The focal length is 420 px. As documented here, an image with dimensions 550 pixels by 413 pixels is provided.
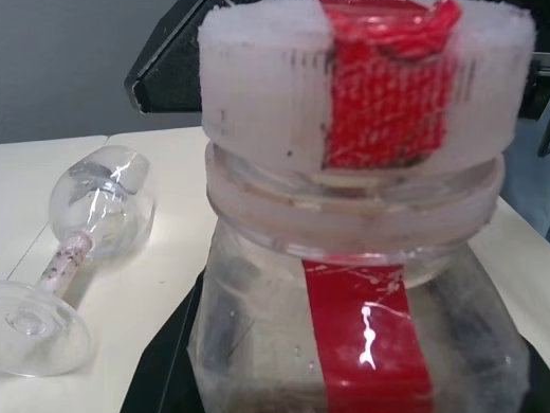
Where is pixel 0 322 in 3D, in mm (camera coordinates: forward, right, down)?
(222, -146, 62)

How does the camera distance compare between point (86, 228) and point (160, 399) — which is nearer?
point (160, 399)

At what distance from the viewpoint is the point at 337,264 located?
6.2cm

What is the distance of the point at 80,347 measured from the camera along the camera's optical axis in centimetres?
23.3

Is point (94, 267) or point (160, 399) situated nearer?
point (160, 399)

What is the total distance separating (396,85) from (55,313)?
0.741 feet

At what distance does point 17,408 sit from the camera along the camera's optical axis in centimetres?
21.3

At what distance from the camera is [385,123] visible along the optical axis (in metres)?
0.063

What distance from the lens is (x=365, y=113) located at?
6.2 centimetres

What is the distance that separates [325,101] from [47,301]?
213 mm

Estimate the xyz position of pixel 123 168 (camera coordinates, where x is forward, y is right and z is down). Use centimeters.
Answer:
(32.3, -11.5, -2.8)

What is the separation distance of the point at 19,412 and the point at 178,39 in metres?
0.224

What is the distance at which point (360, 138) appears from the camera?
64mm

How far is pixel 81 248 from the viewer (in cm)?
27.9

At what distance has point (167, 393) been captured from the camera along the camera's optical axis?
0.059 metres

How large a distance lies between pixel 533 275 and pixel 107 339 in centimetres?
27.9

